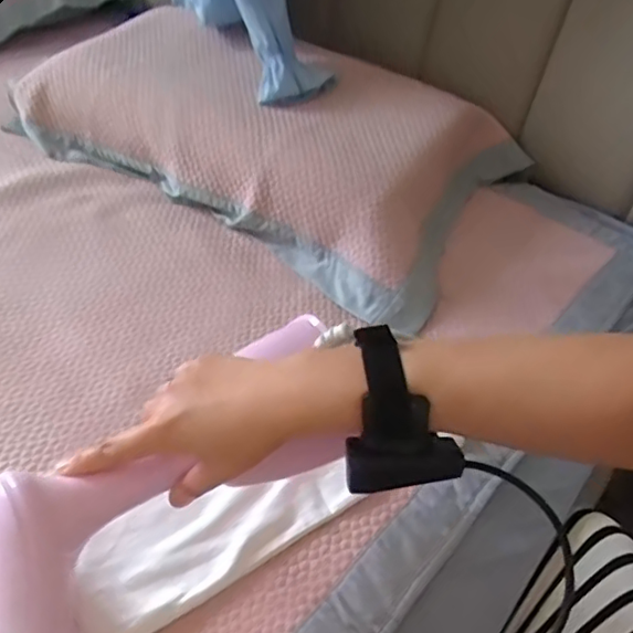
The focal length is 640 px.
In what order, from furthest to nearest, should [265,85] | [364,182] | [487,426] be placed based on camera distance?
[265,85], [364,182], [487,426]

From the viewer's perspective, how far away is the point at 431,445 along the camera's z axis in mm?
380

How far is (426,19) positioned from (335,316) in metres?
0.497

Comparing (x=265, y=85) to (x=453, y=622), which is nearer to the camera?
(x=453, y=622)

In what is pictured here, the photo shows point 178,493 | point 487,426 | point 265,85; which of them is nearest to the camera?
point 487,426

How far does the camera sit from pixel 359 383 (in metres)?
0.348

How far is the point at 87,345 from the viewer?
639 millimetres

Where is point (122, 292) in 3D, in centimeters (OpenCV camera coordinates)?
(-21.0, -2.6, 69.5)

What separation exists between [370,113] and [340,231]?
177 mm

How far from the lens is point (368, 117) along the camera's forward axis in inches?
31.47

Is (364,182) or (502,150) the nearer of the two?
(364,182)

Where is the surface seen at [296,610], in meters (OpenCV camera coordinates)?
(-0.015, 0.218, 0.475)

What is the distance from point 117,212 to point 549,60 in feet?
1.918

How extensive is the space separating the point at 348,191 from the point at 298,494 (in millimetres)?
352

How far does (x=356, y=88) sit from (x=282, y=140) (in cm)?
13.6

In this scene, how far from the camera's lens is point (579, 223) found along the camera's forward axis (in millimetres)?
814

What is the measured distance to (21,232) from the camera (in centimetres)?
74.9

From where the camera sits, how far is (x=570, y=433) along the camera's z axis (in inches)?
12.50

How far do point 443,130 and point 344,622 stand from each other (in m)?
0.549

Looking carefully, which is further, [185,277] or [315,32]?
[315,32]

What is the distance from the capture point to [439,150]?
76.7 centimetres

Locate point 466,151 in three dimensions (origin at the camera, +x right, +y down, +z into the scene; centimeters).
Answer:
(18.7, -20.5, 80.9)

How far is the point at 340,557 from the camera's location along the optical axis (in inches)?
19.91
